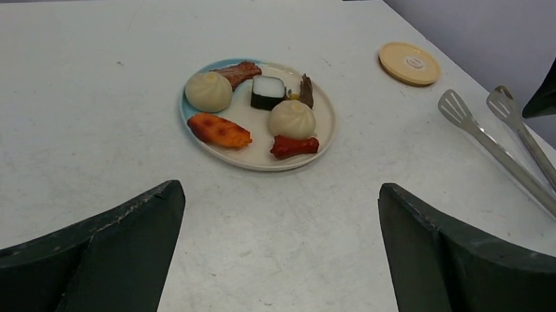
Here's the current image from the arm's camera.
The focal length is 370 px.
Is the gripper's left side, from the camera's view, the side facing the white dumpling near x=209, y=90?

yes

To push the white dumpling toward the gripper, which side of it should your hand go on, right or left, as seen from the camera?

left

